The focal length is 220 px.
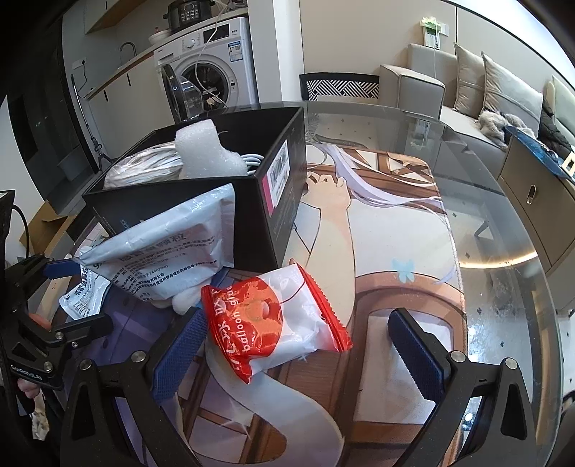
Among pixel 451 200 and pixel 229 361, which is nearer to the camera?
pixel 229 361

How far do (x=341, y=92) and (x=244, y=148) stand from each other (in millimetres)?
1464

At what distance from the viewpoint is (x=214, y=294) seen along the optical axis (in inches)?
4.17

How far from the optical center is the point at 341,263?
0.147m

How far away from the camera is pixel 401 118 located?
1.275 ft

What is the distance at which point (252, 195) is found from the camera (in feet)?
0.310

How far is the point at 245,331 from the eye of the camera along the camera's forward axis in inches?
3.72

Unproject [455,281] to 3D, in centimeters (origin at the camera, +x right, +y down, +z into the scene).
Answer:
(11.2, 2.4, 12.8)

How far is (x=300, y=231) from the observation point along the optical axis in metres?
0.168

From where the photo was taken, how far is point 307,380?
10.1 cm

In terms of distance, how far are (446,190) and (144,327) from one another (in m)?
0.308

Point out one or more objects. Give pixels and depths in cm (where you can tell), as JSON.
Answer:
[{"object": "white foam block", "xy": [205, 151], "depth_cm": 9.6}, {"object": "illustrated mat", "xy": [388, 252], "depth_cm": 14.9}, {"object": "sofa", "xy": [467, 83]}, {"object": "red-and-white packet", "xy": [277, 316], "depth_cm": 9.9}]

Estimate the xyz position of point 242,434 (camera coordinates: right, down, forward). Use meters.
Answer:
(-0.029, 0.096, 0.081)

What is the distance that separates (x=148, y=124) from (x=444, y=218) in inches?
74.65

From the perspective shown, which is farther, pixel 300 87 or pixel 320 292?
pixel 300 87

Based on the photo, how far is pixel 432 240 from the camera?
0.502 feet

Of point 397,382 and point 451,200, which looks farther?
point 451,200

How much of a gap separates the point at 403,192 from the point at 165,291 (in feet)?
0.697
